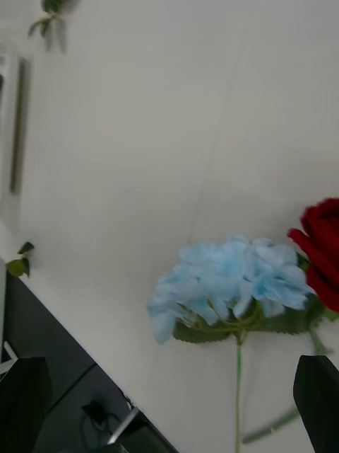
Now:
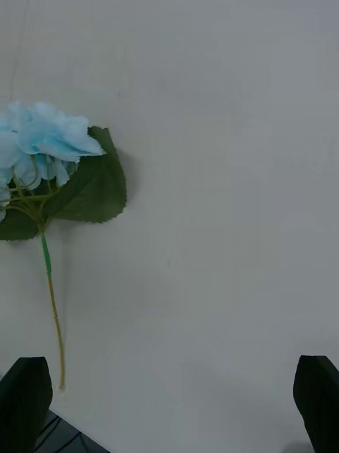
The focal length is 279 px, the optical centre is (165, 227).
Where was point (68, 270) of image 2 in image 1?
[257, 371]
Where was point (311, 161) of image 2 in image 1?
out of view
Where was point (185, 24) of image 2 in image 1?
out of view
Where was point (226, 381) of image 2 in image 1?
out of view
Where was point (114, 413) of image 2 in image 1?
out of view
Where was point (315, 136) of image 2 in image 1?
out of view
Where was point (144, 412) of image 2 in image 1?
out of view
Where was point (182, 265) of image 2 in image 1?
out of view
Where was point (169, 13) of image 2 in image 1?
out of view
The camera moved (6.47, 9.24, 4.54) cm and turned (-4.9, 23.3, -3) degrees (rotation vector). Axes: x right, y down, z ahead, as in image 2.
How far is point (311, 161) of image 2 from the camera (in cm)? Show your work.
Same point in image 1: out of view, so can't triangulate
Depth ≈ 21.0 cm
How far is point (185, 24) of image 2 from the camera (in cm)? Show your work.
Same point in image 1: out of view, so can't triangulate
Depth ≈ 22.1 cm
